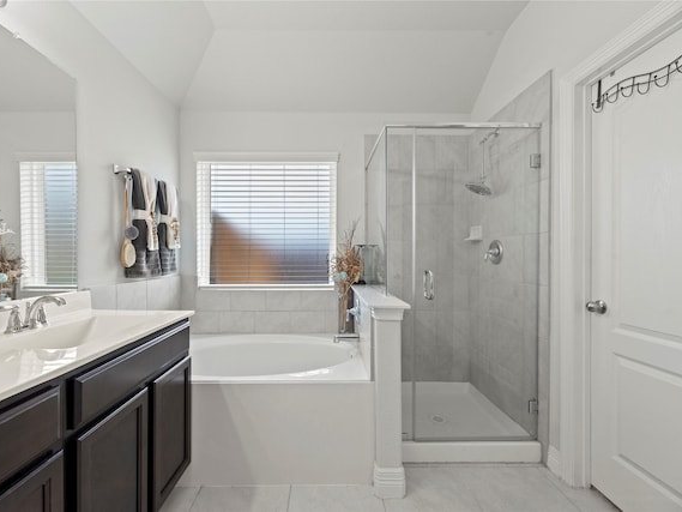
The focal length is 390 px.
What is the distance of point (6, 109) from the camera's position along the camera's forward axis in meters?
1.40

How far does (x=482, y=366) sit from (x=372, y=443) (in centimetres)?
104

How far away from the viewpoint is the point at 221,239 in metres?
3.20

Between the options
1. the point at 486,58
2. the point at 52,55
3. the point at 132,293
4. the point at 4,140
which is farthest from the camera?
the point at 486,58

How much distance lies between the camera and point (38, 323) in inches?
57.1

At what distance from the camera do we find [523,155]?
2.32 metres

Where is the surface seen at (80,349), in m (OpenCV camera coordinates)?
(-0.77, 0.28, 1.12)

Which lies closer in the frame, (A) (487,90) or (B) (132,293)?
(B) (132,293)

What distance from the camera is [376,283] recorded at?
2.69 metres

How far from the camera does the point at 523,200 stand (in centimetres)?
234

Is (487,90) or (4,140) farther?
(487,90)

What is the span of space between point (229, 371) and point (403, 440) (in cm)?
134

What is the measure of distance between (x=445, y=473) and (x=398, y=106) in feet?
8.50

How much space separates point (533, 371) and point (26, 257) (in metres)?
2.57

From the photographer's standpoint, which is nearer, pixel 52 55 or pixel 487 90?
pixel 52 55

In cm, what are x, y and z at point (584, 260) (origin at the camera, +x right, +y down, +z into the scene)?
(119, 2, 195)

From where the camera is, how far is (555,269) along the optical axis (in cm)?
209

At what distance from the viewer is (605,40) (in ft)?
5.79

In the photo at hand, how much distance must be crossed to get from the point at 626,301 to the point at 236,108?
285 centimetres

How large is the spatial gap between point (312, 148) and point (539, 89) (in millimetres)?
1652

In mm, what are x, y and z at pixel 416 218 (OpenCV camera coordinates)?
(475, -235, 2476)

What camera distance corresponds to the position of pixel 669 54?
1.54 metres

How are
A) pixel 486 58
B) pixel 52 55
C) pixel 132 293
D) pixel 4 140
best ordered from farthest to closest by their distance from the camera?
pixel 486 58
pixel 132 293
pixel 52 55
pixel 4 140
